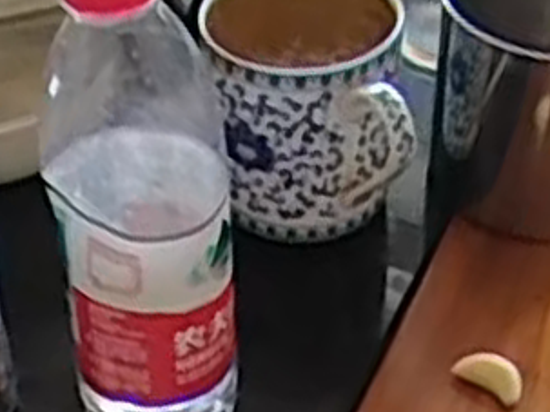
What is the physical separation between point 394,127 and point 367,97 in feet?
0.08

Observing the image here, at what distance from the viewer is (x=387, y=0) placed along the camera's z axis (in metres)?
0.57

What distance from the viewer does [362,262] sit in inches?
24.31

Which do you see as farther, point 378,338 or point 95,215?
point 378,338

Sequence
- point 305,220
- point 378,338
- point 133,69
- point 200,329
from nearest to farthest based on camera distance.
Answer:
point 133,69
point 200,329
point 305,220
point 378,338

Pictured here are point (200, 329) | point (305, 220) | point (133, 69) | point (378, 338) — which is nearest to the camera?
point (133, 69)

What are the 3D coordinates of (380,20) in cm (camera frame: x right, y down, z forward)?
(4.9, -8.7, 58.7)

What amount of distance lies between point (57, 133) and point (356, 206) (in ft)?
0.64

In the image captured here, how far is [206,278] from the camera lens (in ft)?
1.45

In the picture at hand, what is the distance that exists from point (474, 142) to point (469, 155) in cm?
1.1

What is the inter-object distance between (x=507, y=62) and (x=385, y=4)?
6.5cm

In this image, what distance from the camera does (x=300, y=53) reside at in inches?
24.58

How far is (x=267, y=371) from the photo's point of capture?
665 millimetres

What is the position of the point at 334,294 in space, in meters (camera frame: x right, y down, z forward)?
(0.030, 0.044, 0.627)

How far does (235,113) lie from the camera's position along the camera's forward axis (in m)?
0.55

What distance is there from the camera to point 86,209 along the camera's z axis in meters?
0.44

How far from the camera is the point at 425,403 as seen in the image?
536 millimetres

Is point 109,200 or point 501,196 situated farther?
point 501,196

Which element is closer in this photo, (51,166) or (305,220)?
(51,166)

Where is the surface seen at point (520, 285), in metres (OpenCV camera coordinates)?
(0.113, 0.037, 0.588)

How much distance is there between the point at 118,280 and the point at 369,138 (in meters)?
0.17

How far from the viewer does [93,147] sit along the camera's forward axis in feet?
1.40

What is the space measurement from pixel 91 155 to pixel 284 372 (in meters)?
0.27
